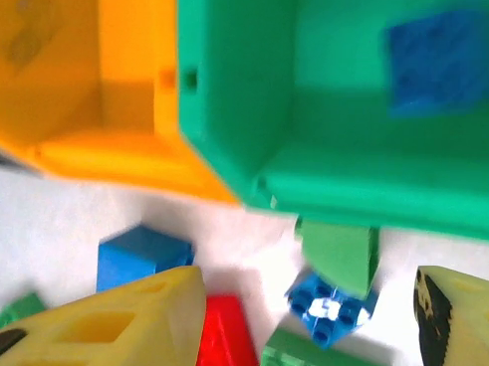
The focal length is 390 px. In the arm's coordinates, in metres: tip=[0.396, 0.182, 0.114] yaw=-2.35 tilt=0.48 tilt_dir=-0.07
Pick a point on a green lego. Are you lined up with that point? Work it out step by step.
Green lego: pixel (290, 356)
Going straight down, the gripper lands at: (358, 215)
Error right in the image ~ -0.039 m
Error up in the image ~ -0.082 m
Image right, in the arm's axes = (cos(yaw), sin(yaw)) = (cos(-2.35), sin(-2.35)) = (-0.703, -0.711)
Image up, in the arm's axes = (-sin(yaw), cos(yaw)) = (0.711, -0.703)
Move = error right * image right + error up * image up = -0.039 * (-0.703, -0.711) + (-0.082) * (0.711, -0.703) = (-0.031, 0.085) m
New position = tip + move = (0.396, 0.182) + (-0.031, 0.085) = (0.365, 0.267) m
Distance to move = sqrt((-0.031)**2 + 0.085**2) = 0.090 m
Lined up (within 0.02 m)? 0.090 >= 0.02, so no
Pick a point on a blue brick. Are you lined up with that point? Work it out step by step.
Blue brick: pixel (139, 253)
Going straight down, the gripper lands at: (358, 215)
Error right in the image ~ -0.120 m
Error up in the image ~ -0.035 m
Image right, in the arm's axes = (cos(yaw), sin(yaw)) = (cos(-2.35), sin(-2.35)) = (-0.703, -0.711)
Image up, in the arm's axes = (-sin(yaw), cos(yaw)) = (0.711, -0.703)
Move = error right * image right + error up * image up = -0.120 * (-0.703, -0.711) + (-0.035) * (0.711, -0.703) = (0.059, 0.110) m
New position = tip + move = (0.396, 0.182) + (0.059, 0.110) = (0.455, 0.292) m
Distance to move = sqrt(0.059**2 + 0.110**2) = 0.125 m
Lined up (within 0.02 m)? 0.125 >= 0.02, so no
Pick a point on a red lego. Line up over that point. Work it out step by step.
Red lego: pixel (225, 352)
Going straight down, the gripper lands at: (358, 215)
Error right in the image ~ -0.075 m
Error up in the image ~ -0.087 m
Image right, in the arm's axes = (cos(yaw), sin(yaw)) = (cos(-2.35), sin(-2.35)) = (-0.703, -0.711)
Image up, in the arm's axes = (-sin(yaw), cos(yaw)) = (0.711, -0.703)
Move = error right * image right + error up * image up = -0.075 * (-0.703, -0.711) + (-0.087) * (0.711, -0.703) = (-0.009, 0.114) m
New position = tip + move = (0.396, 0.182) + (-0.009, 0.114) = (0.387, 0.296) m
Distance to move = sqrt((-0.009)**2 + 0.114**2) = 0.114 m
Lined up before moving (within 0.02 m)? 0.114 >= 0.02, so no
